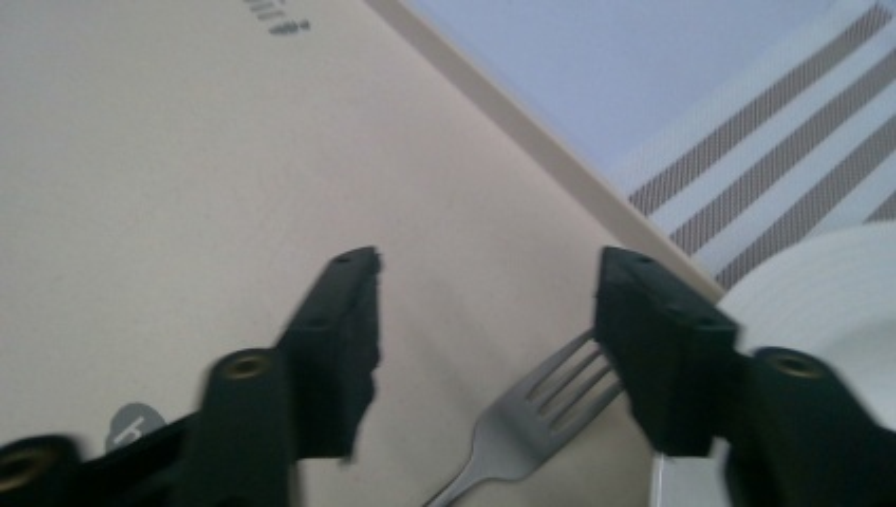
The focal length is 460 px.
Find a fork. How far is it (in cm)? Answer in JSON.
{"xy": [527, 427], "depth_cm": 15.1}
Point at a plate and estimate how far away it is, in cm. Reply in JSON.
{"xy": [812, 303], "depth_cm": 14.1}
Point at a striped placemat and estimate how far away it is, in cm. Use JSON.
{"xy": [766, 174], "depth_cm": 19.9}
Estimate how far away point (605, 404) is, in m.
0.154
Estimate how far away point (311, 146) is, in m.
0.200
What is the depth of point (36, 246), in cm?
17.6
